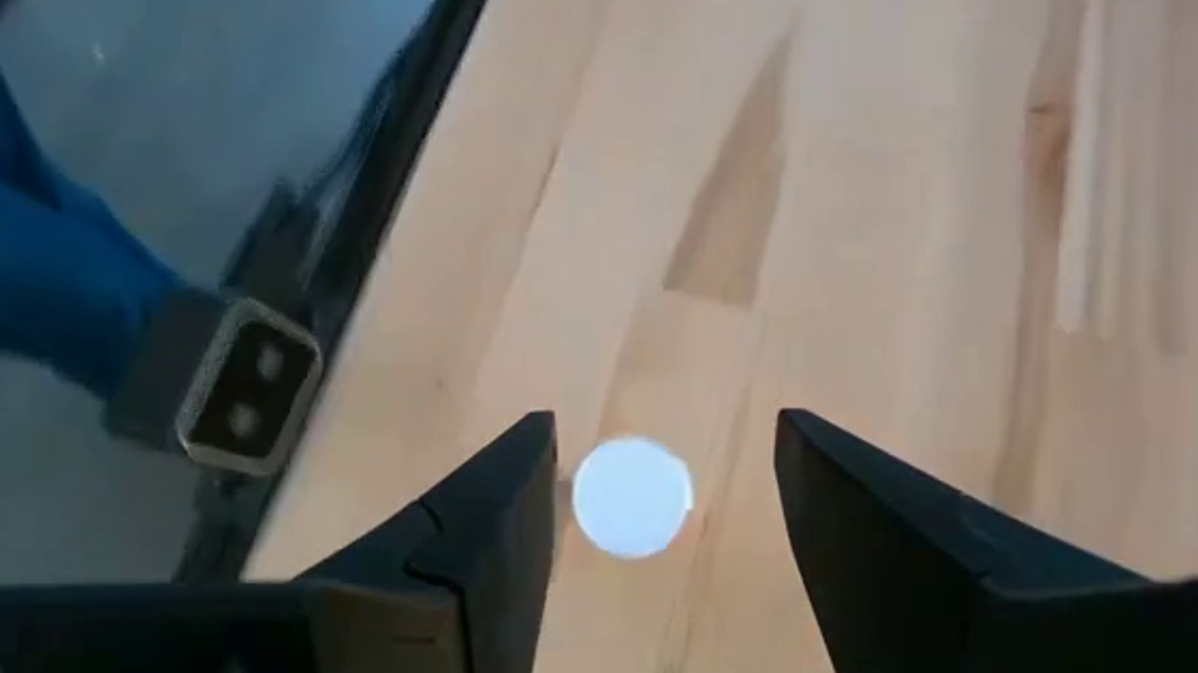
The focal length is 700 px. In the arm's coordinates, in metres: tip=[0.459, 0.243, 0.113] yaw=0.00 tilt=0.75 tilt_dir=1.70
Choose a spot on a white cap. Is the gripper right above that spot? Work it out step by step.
White cap: pixel (631, 494)
Spot straight below the gripper: (687, 514)
Gap right in the picture ~ -0.017 m
Gap up in the picture ~ 0.006 m
Picture right, in the arm's axes = (cos(yaw), sin(yaw)) = (cos(0.00), sin(0.00)) = (1.000, 0.000)
Picture up, in the arm's axes = (-sin(yaw), cos(yaw)) = (0.000, 1.000)
Move = gap right * picture right + gap up * picture up = -0.017 * (1.000, 0.000) + 0.006 * (0.000, 1.000) = (-0.017, 0.006) m
Goal = tip + move = (0.459, 0.243) + (-0.017, 0.006) = (0.442, 0.249) m
Distance to move = sqrt((-0.017)**2 + 0.006**2) = 0.018 m
Lined up (within 0.02 m)? 0.018 < 0.02, so yes
